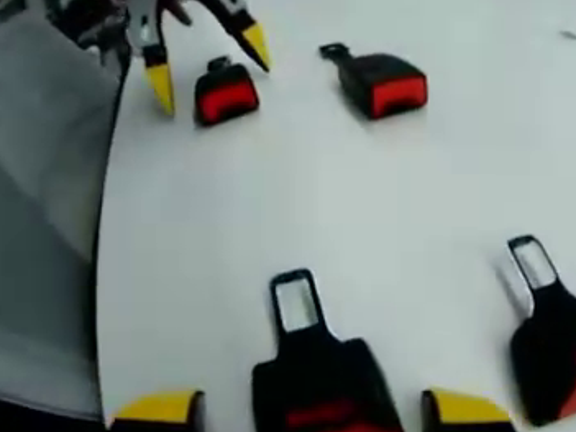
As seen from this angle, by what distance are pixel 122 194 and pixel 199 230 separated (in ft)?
0.30

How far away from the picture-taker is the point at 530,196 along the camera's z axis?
0.17 metres

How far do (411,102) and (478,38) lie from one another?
0.709 feet

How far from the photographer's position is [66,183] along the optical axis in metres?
0.25

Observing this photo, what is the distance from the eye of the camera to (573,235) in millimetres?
148

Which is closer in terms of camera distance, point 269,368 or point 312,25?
point 269,368

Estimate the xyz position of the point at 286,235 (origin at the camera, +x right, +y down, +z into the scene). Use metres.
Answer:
(-0.001, 0.011, 0.189)

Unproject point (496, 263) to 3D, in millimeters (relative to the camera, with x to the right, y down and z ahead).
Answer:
(105, 22, 151)

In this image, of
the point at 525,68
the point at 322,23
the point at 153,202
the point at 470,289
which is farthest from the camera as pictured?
the point at 322,23

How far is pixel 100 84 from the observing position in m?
0.39

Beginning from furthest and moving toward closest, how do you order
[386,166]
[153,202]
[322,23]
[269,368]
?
[322,23] → [153,202] → [386,166] → [269,368]

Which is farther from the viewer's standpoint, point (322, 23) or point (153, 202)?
point (322, 23)

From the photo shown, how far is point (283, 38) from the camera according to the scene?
40.0cm

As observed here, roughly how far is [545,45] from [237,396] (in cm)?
49.8

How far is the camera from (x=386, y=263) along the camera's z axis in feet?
0.54

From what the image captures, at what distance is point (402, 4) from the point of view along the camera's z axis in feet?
1.47

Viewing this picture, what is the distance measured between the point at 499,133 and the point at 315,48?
22.7 centimetres

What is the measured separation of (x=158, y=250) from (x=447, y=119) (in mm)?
220

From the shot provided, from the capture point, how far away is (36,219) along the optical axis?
203 millimetres

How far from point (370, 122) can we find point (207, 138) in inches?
5.03

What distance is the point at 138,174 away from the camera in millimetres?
262

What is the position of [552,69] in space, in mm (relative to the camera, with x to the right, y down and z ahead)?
(282, -166, 269)

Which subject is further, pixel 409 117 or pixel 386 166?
pixel 409 117
